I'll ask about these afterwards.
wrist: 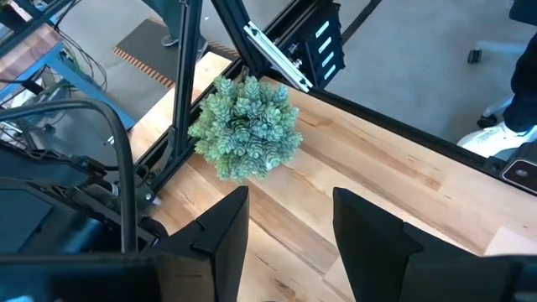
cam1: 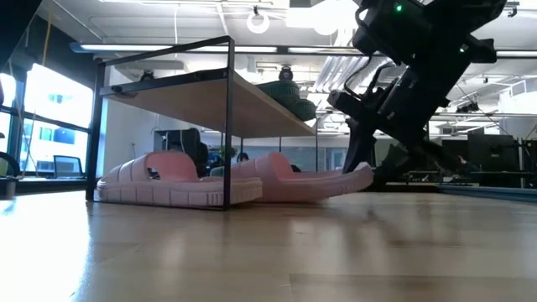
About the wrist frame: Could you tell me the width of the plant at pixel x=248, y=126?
13.5 cm
